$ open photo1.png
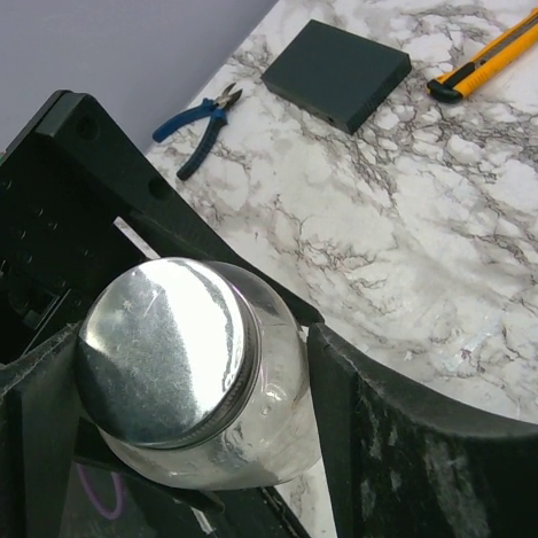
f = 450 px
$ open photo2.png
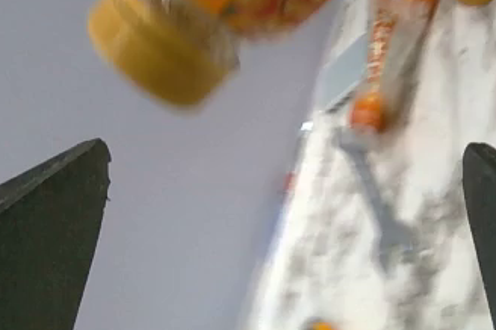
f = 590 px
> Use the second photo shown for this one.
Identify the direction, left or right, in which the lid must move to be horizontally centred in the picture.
right
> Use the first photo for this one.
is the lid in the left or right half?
left
